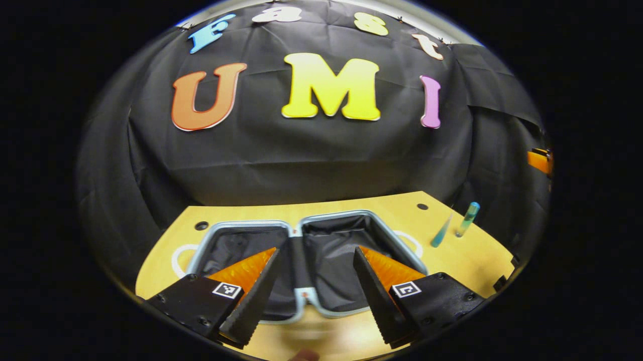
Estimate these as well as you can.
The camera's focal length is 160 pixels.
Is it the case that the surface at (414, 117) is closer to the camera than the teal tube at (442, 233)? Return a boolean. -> false
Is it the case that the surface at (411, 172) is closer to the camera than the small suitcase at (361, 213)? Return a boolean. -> false
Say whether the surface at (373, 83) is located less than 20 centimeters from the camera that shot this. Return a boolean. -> false
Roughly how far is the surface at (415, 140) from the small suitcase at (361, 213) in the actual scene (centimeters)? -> approximately 44.7 centimeters
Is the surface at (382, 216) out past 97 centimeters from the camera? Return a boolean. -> false
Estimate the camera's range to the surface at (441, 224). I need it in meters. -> approximately 0.428 meters
